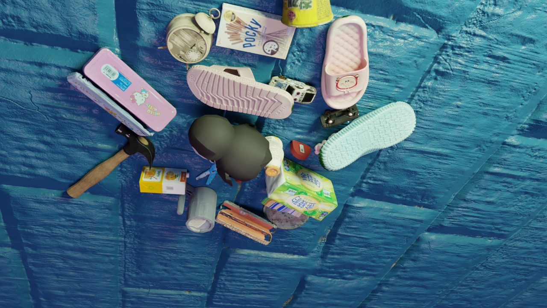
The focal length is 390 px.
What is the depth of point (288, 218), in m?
1.183
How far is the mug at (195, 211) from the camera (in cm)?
110.3
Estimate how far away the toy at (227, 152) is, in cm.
90.2
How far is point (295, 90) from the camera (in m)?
0.867
